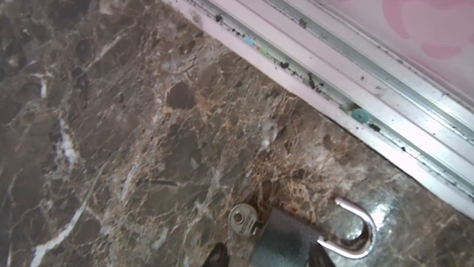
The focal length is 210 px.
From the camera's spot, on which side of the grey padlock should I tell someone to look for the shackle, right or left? right
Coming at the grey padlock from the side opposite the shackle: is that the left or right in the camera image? left
